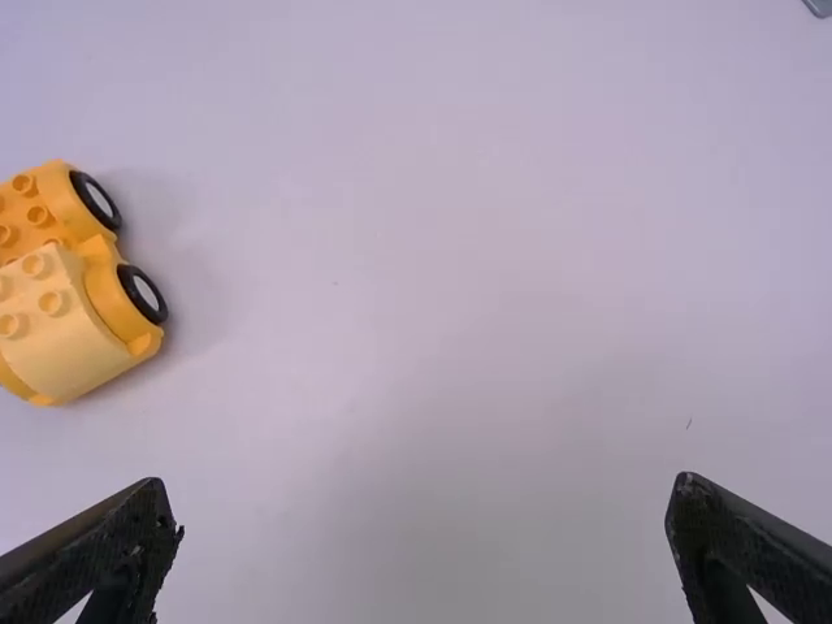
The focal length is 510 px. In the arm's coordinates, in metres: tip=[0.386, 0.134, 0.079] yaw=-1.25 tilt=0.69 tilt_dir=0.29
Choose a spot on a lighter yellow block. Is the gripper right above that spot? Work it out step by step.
Lighter yellow block: pixel (59, 326)
Going straight down, the gripper lands at: (415, 471)
Offset right in the image ~ -0.126 m
Offset up in the image ~ 0.051 m
Image right, in the arm's axes = (cos(yaw), sin(yaw)) = (cos(-1.25), sin(-1.25)) = (0.315, -0.949)
Image up, in the arm's axes = (-sin(yaw), cos(yaw)) = (0.949, 0.315)
Move = offset right * image right + offset up * image up = -0.126 * (0.315, -0.949) + 0.051 * (0.949, 0.315) = (0.009, 0.136) m
Goal = tip + move = (0.386, 0.134) + (0.009, 0.136) = (0.395, 0.270) m
Length of the move = sqrt(0.009**2 + 0.136**2) = 0.136 m
Lined up (within 0.02 m)? 0.136 >= 0.02, so no
